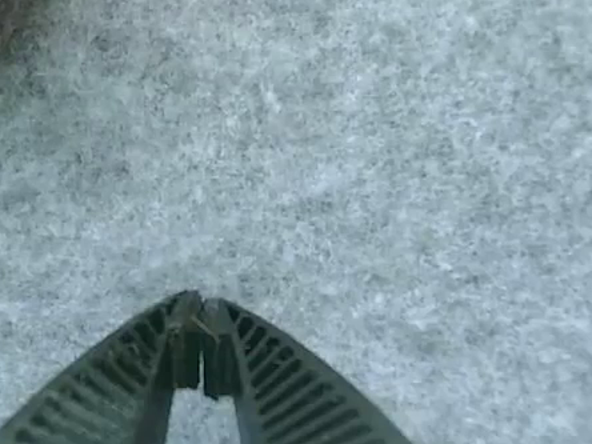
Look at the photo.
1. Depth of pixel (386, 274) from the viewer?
Roughly 134 mm from the viewpoint.
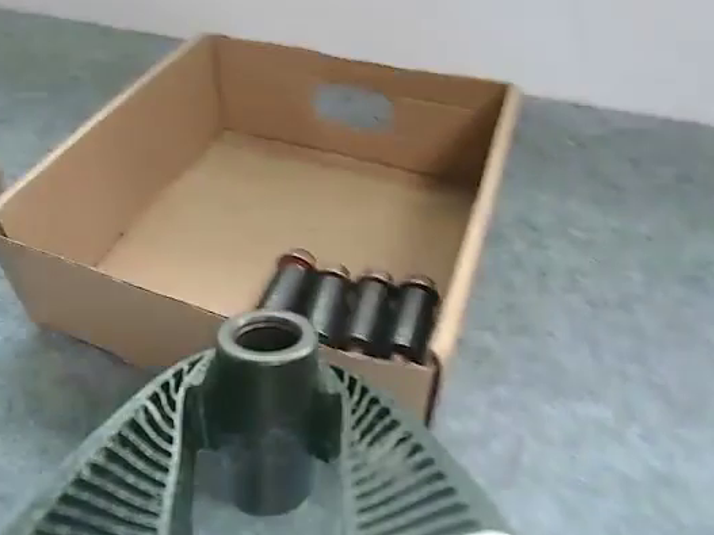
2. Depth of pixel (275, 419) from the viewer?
Roughly 109 mm from the viewpoint.
